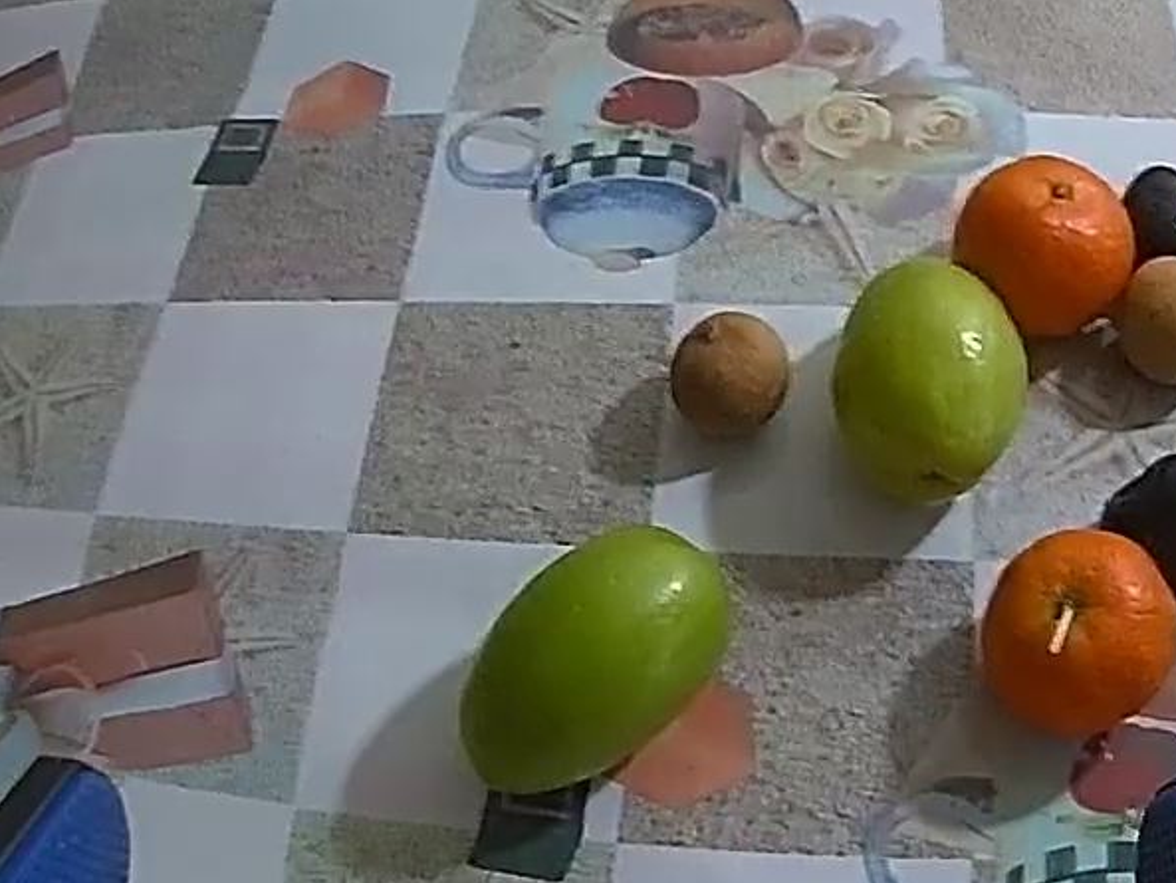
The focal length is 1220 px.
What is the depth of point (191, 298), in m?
0.305
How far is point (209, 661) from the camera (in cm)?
25.3
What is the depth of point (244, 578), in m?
0.262
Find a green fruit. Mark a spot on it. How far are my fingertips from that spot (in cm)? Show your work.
Where the fingertips would meet: at (618, 730), depth ~ 13.1 cm
Green fruit: at (584, 665), depth ~ 20.9 cm
Ahead = object depth - fingertip depth = 20.9 - 13.1 = 7.8 cm
Right of the fingertips ~ -0.6 cm
Down from the fingertips ~ 0.9 cm
Straight-line distance = sqrt(ahead**2 + right**2 + down**2) = sqrt(7.8**2 + (-0.6)**2 + 0.9**2) = 7.9 cm
